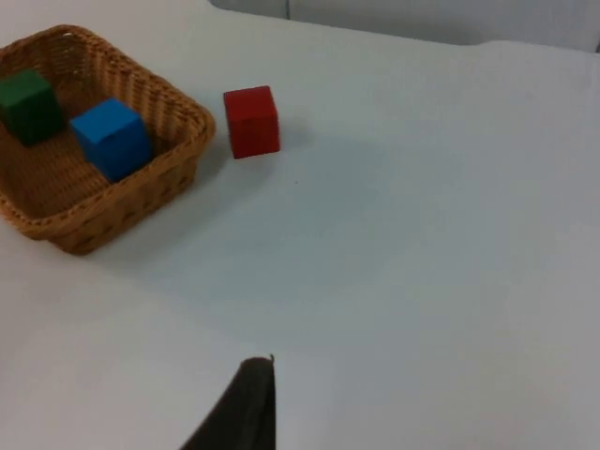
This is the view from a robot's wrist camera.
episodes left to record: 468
> How far does the spot at x=442, y=398 lie from the point of view of this shot in cm? Return JSON.
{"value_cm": 40.8}
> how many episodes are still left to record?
There are 468 episodes left to record.
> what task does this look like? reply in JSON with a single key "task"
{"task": "sorting blocks with a basket"}
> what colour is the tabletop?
The tabletop is a pale white.
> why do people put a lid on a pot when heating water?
A lid keeps the heat in, so the water boils faster.
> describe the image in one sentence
A wrist camera view of a pale tabletop with a wicker basket holding a green and a blue block, a red block beside it, and a dark gripper part at the bottom edge.
